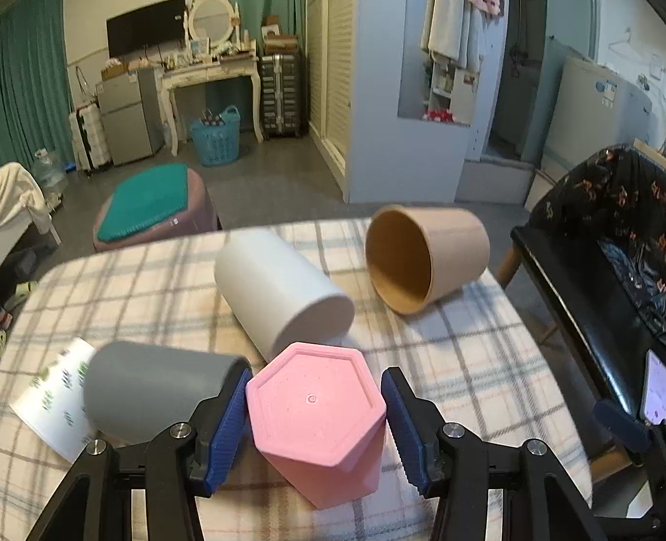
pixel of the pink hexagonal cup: [320, 425]
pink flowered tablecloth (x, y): Pink flowered tablecloth not visible.
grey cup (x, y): [157, 393]
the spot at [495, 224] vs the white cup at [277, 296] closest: The white cup at [277, 296].
